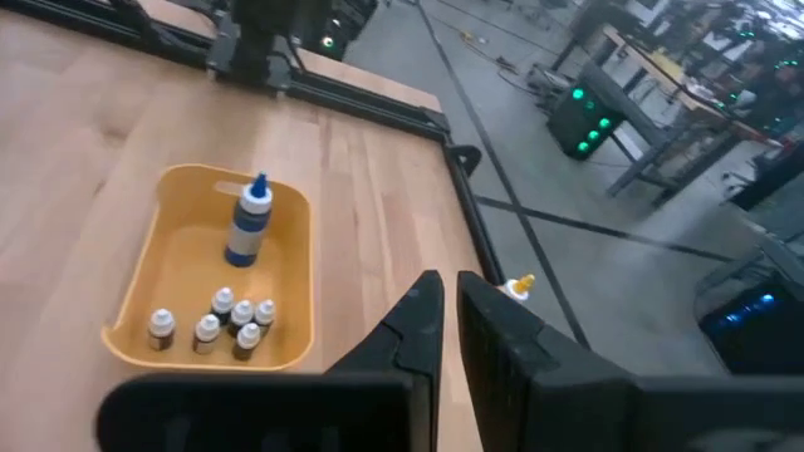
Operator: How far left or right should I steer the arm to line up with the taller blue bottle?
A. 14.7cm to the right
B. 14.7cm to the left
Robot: B. 14.7cm to the left
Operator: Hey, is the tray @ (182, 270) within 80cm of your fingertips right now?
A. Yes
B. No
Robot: A. Yes
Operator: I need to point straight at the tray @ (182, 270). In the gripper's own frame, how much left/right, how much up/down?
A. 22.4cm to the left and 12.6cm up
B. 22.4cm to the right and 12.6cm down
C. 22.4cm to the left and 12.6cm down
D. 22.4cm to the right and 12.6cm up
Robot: C. 22.4cm to the left and 12.6cm down
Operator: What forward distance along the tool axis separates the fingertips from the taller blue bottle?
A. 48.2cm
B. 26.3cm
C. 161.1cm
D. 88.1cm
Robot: B. 26.3cm
